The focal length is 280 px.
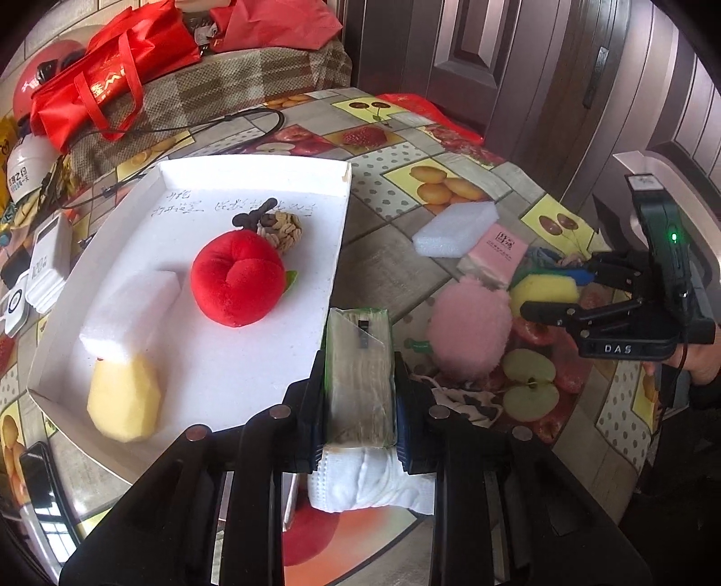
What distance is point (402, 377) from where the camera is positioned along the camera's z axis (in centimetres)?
9.4

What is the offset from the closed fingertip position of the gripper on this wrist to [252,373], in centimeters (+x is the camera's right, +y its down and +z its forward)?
(-7.1, 1.8, 4.2)

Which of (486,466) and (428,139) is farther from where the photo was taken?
(428,139)

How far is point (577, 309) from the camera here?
15.6 cm

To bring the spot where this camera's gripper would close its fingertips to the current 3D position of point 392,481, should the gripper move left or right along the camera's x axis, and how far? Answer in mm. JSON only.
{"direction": "right", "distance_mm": 18}

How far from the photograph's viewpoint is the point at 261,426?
0.07 metres

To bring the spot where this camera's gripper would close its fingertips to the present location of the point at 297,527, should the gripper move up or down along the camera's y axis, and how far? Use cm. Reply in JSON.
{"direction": "down", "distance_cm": 10.6}

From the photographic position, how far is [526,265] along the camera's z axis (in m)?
0.25

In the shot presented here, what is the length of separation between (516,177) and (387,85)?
58.4cm

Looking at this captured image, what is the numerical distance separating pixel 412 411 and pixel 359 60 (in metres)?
0.84

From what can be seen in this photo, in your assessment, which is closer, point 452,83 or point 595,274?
point 595,274

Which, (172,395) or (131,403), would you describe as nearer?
(131,403)

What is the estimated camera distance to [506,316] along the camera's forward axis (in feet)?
0.58

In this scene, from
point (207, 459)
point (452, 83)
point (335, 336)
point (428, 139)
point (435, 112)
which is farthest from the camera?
point (435, 112)

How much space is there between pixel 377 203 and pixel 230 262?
7.08 inches

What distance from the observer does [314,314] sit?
7.97 inches

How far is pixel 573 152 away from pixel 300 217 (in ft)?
1.71

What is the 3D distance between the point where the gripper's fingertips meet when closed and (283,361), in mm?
71

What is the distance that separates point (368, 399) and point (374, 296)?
0.14m

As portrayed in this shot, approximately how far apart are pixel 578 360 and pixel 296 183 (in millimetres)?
343

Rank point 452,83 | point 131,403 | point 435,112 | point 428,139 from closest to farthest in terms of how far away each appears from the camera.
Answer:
point 131,403 → point 428,139 → point 452,83 → point 435,112

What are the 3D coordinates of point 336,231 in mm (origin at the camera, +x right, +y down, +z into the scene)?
(-19, -59, 253)

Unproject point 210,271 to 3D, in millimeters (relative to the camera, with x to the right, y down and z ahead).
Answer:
(-94, -15, 159)

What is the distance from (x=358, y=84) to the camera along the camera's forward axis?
628mm

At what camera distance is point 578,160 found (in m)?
0.36

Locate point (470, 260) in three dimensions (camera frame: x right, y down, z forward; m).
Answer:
(0.098, -0.030, 0.226)

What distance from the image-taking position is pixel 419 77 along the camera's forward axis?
2.092 ft
